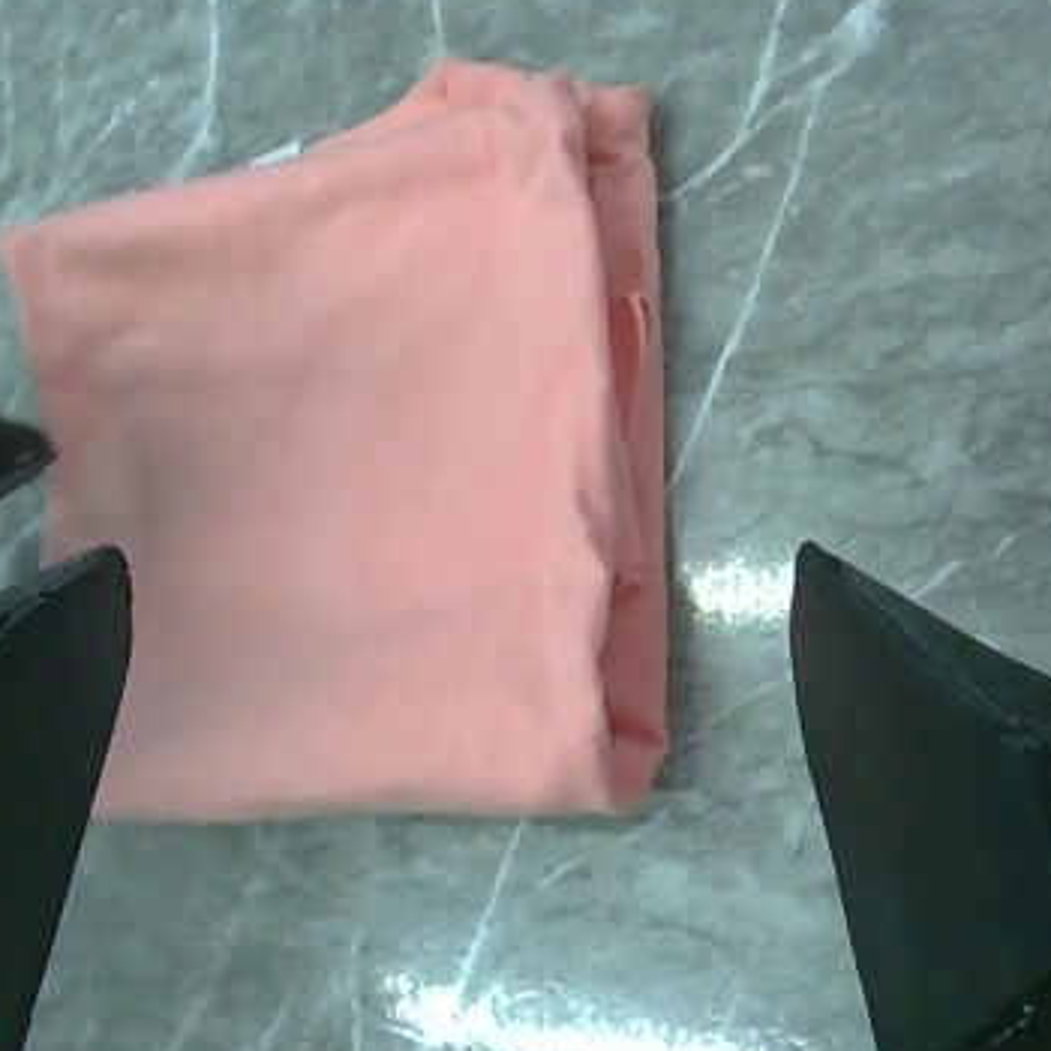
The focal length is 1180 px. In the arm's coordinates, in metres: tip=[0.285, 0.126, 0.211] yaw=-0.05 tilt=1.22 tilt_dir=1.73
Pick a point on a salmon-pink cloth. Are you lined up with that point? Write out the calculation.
Salmon-pink cloth: at (355, 388)
Spot straight below the gripper: (840, 692)
Gap right in the picture ≈ -0.145 m
Gap up in the picture ≈ 0.102 m
Picture right, in the arm's axes = (cos(yaw), sin(yaw)) = (cos(-0.05), sin(-0.05)) = (0.999, -0.050)
Picture up, in the arm's axes = (-sin(yaw), cos(yaw)) = (0.050, 0.999)
Move = gap right × picture right + gap up × picture up = -0.145 × (0.999, -0.050) + 0.102 × (0.050, 0.999) = (-0.140, 0.109) m
Target = tip + move = (0.285, 0.126) + (-0.140, 0.109) = (0.145, 0.235) m
Distance to move = √((-0.140)² + 0.109²) = 0.177 m
Lined up (within 0.02 m)? 0.177 ≥ 0.02, so no
